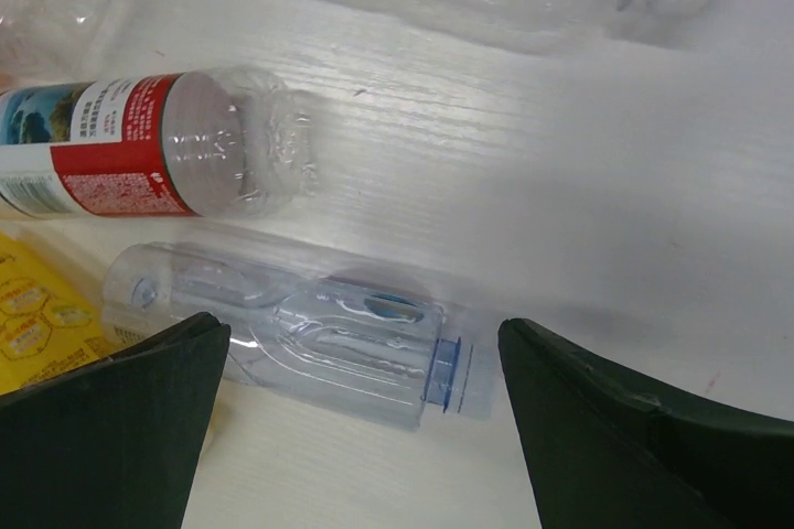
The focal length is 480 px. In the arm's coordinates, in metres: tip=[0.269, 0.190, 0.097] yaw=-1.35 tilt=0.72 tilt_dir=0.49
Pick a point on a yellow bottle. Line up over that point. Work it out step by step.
Yellow bottle: at (17, 322)
Spot straight below the gripper: (404, 267)
Error right in the picture ≈ -0.183 m
Error up in the picture ≈ -0.027 m
Picture right, in the arm's axes = (cos(yaw), sin(yaw)) = (cos(-1.35), sin(-1.35)) = (0.219, -0.976)
Picture up, in the arm's axes = (-sin(yaw), cos(yaw)) = (0.976, 0.219)
Move = error right * picture right + error up * picture up = -0.183 * (0.219, -0.976) + (-0.027) * (0.976, 0.219) = (-0.066, 0.173) m
New position = tip + move = (0.269, 0.190) + (-0.066, 0.173) = (0.203, 0.363) m
Length of the move = sqrt((-0.066)^2 + 0.173^2) = 0.185 m
Lined up already (within 0.02 m)? 0.185 >= 0.02, so no
